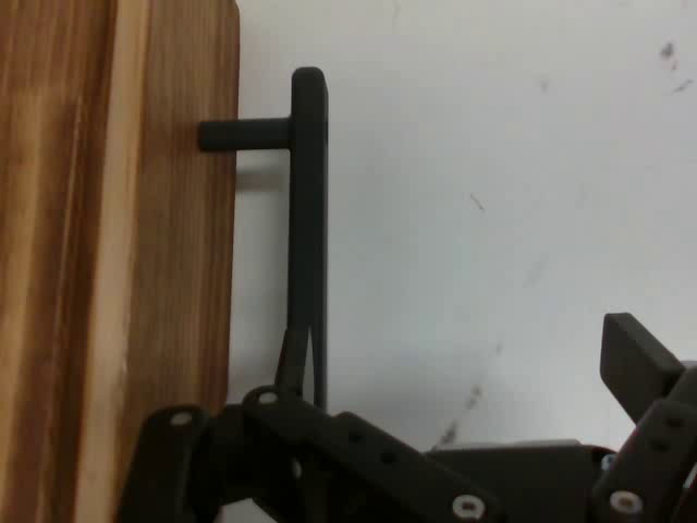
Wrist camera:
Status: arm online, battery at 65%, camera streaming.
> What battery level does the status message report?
65%
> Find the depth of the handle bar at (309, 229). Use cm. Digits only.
26.2
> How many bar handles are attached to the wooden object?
One
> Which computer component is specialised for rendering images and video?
The graphics card (GPU)
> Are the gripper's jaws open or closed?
Open
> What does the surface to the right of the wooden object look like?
White with dark scuff marks
